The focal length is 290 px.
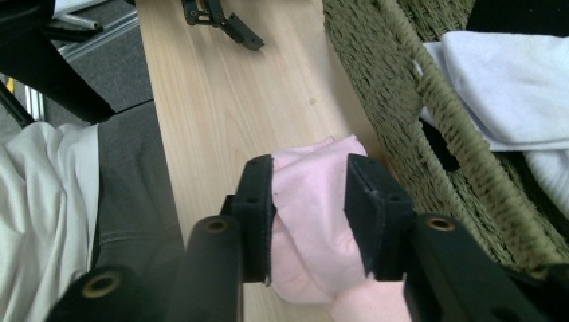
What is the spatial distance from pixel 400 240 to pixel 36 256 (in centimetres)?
34.5

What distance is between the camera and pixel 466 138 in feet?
0.381

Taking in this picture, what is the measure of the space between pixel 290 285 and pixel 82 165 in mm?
303

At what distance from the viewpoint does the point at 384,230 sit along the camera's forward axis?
0.245ft

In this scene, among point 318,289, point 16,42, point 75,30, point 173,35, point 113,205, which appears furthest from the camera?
point 75,30

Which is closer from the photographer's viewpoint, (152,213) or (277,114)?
(277,114)

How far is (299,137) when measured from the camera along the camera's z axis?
0.846 feet

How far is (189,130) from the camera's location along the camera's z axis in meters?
0.283

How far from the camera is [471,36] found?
202 millimetres

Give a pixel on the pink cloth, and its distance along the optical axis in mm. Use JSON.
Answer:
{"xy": [312, 222], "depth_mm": 209}

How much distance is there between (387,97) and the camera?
0.611 feet

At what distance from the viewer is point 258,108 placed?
0.275 metres

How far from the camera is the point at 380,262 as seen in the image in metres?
0.077

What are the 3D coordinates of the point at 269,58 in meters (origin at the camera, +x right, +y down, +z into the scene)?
(-0.015, -0.101, 0.288)

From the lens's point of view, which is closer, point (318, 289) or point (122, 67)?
point (318, 289)

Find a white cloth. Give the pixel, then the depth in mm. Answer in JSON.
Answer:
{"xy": [510, 86], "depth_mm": 192}

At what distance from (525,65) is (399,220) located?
19.7 cm

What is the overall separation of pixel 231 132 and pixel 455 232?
22.9cm

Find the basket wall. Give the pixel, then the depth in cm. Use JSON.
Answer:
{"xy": [409, 101], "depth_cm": 15.4}

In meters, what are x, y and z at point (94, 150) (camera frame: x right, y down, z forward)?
(-0.242, -0.012, 0.370)
